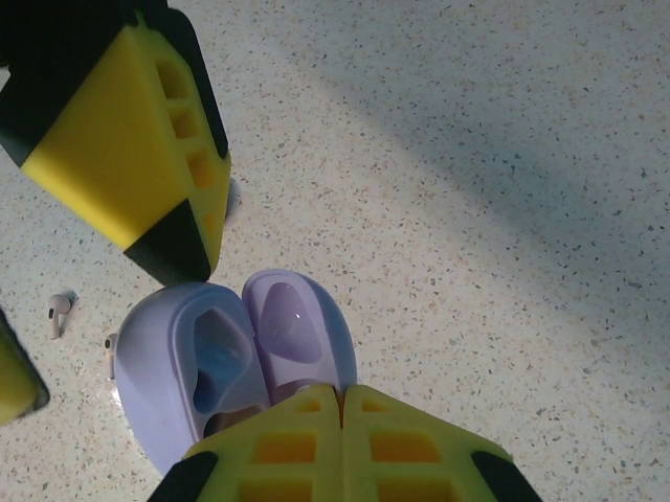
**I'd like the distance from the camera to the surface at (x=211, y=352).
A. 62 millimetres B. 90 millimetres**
B. 90 millimetres

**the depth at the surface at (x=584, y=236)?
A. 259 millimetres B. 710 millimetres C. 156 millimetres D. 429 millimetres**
A. 259 millimetres

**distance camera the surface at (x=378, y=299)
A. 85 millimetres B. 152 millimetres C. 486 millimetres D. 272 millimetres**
D. 272 millimetres

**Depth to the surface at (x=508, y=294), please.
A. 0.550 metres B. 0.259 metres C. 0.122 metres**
B. 0.259 metres

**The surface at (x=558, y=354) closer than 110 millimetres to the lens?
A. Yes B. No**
B. No

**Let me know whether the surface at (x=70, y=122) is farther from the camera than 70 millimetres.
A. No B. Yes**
B. Yes

